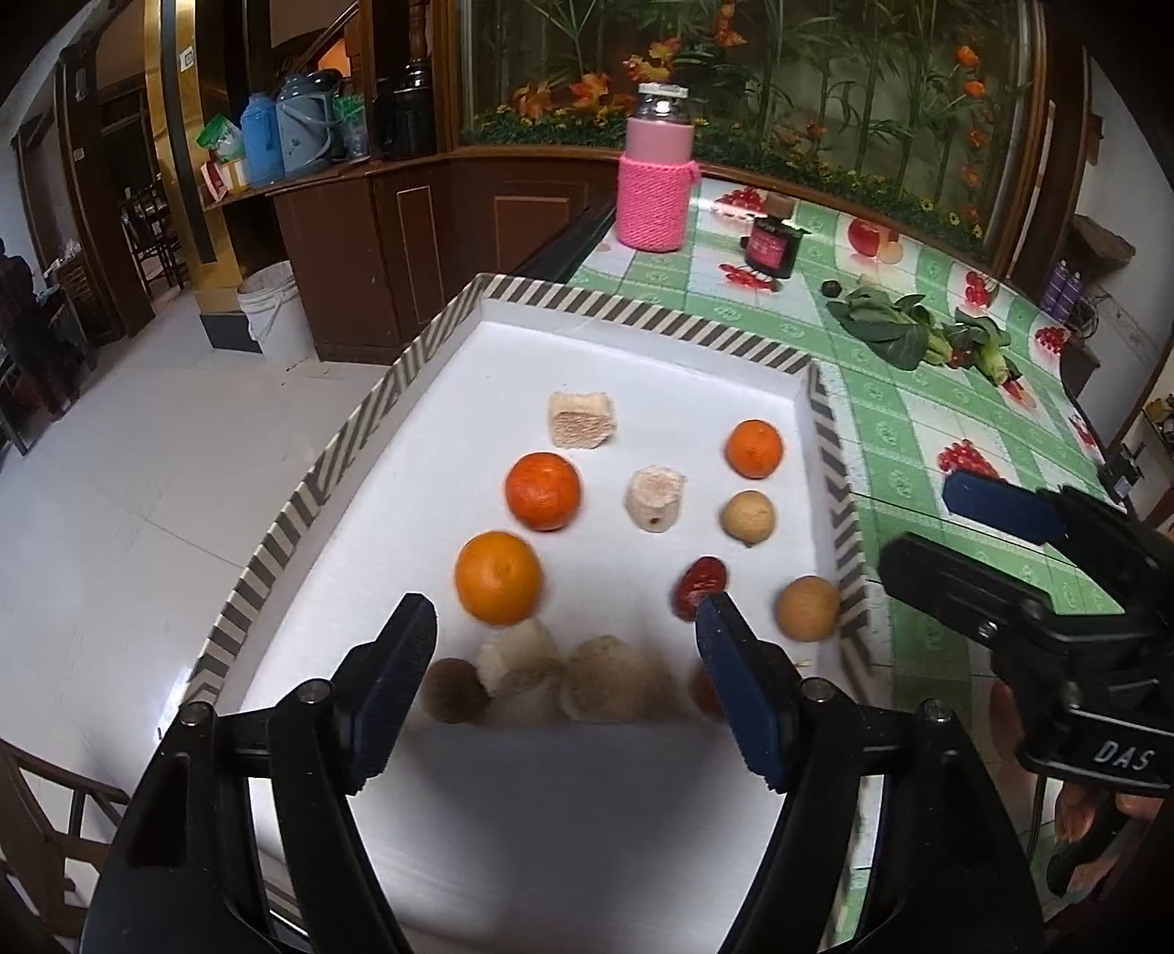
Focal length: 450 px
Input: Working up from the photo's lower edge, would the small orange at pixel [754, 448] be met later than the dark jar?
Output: No
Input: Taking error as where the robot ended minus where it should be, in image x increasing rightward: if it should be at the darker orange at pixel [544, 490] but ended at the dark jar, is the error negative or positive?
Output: Positive
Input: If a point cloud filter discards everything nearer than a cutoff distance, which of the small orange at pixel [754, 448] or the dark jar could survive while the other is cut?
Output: The dark jar
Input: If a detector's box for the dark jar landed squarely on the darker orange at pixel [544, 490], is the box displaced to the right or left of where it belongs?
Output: Left
